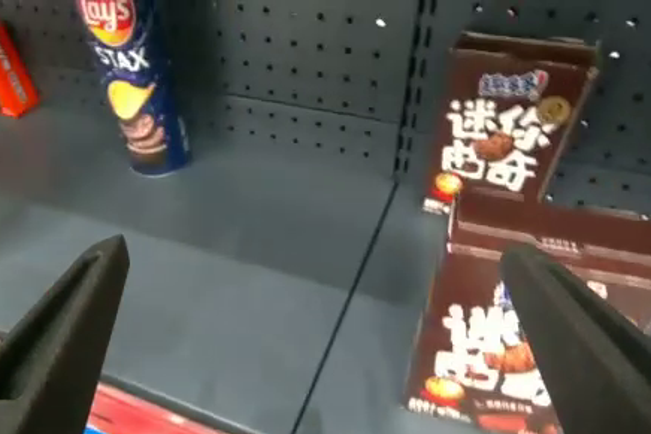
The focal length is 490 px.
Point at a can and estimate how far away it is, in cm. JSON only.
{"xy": [121, 21], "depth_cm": 37.5}
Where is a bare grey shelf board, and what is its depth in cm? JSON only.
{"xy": [247, 230], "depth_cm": 43.2}
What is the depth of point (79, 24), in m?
0.51
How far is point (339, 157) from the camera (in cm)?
47.9
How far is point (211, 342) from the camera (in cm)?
35.8
